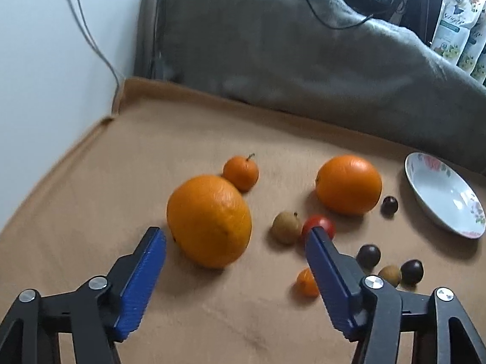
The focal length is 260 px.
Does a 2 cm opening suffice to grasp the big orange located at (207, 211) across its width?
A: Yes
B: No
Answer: B
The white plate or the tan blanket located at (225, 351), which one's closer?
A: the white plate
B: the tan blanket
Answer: B
